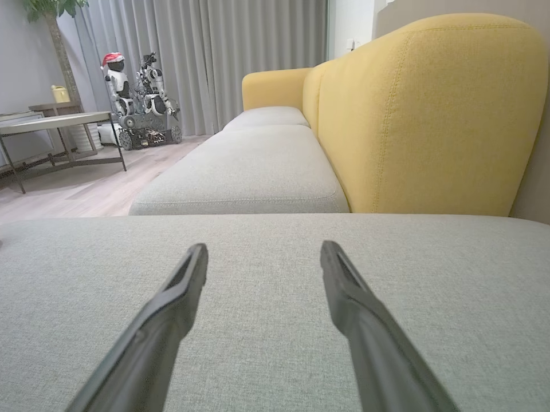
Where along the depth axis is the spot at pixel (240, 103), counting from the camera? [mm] 3731
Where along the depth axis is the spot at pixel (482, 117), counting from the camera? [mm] 525
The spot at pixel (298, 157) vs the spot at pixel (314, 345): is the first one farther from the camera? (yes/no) yes
